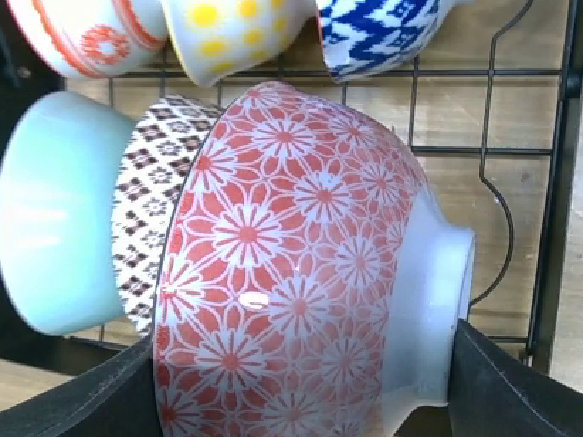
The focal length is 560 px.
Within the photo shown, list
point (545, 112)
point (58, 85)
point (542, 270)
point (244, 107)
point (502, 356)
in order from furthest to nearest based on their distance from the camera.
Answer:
1. point (58, 85)
2. point (545, 112)
3. point (542, 270)
4. point (244, 107)
5. point (502, 356)

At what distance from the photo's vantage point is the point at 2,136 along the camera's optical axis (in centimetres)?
30.8

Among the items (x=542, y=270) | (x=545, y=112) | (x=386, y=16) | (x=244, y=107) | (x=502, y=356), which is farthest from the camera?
(x=545, y=112)

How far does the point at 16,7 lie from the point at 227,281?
19.9 cm

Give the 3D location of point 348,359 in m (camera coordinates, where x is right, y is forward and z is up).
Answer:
(0.012, 0.114, -0.029)

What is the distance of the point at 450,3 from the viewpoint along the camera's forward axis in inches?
8.81

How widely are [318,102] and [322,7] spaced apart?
0.075 m

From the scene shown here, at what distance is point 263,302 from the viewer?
0.358 ft

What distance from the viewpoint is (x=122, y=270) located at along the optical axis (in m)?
0.217

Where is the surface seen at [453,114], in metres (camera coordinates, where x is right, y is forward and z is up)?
(0.084, 0.286, 0.054)

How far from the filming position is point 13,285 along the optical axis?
0.239 metres

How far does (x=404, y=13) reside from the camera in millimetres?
205

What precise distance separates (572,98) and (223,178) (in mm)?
164

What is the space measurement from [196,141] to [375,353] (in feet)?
0.445

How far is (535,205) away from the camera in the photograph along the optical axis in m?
0.272

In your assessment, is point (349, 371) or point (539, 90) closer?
point (349, 371)

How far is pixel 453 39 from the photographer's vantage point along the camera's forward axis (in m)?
0.285

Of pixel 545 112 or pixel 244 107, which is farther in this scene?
pixel 545 112

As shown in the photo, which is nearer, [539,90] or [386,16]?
[386,16]

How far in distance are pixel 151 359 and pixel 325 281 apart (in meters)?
0.041

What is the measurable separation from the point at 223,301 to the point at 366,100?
0.217 metres

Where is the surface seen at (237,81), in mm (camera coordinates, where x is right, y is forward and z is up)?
(-30, 330, 78)

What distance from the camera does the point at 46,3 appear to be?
0.815 ft
